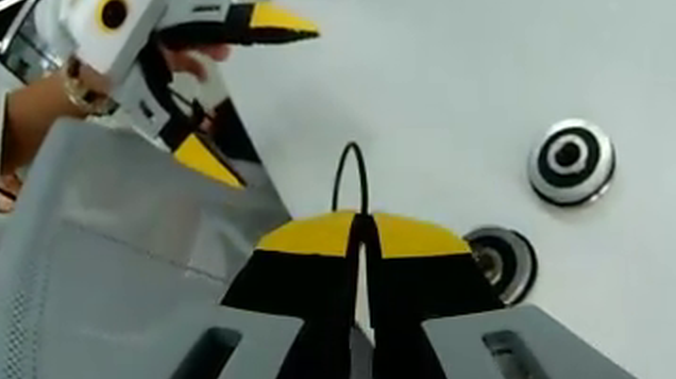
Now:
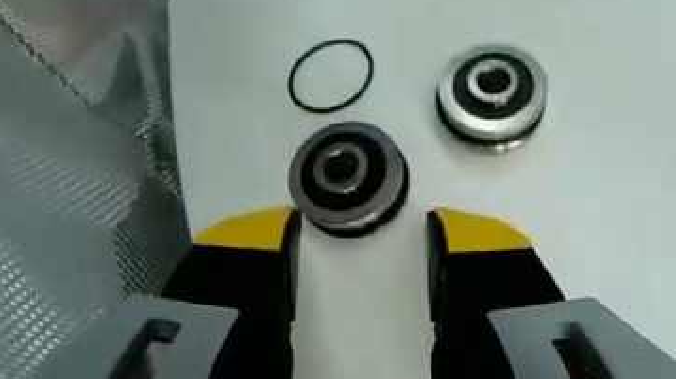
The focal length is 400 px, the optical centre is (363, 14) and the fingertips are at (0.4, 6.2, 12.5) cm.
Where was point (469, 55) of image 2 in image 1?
[541, 141]
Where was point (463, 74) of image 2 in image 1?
[543, 158]
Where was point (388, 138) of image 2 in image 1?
[505, 230]
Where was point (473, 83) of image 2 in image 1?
[553, 163]
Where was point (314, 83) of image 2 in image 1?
[427, 205]
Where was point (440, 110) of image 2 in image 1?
[537, 191]
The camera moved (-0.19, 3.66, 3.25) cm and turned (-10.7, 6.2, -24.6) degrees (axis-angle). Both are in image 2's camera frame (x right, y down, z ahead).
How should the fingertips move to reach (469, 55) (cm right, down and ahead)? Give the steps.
Match in image 1: (541, 141)
Lens distortion: too large to triangulate
Depth: about 15.7 cm
Right of the camera: about 4.3 cm
Down from the camera: about 1.7 cm
Offset = (right, down, depth) - fingertips = (4.3, 1.7, 15.7) - (0.4, 6.2, 12.5) = (3.9, -4.5, 3.2) cm
Between the fingers? no
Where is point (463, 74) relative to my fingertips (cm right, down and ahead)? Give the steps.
Match in image 1: (543, 158)
Lens distortion: too large to triangulate
Depth: about 15.1 cm
Right of the camera = (x - centre x) * depth / focal length = (463 - 363) * 15.1 / 400 = 3.8 cm
Down from the camera = (y - centre y) * depth / focal length = (74 - 14) * 15.1 / 400 = 2.3 cm
Offset = (right, down, depth) - fingertips = (3.8, 2.3, 15.1) - (0.4, 6.2, 12.5) = (3.4, -3.9, 2.6) cm
Between the fingers? no
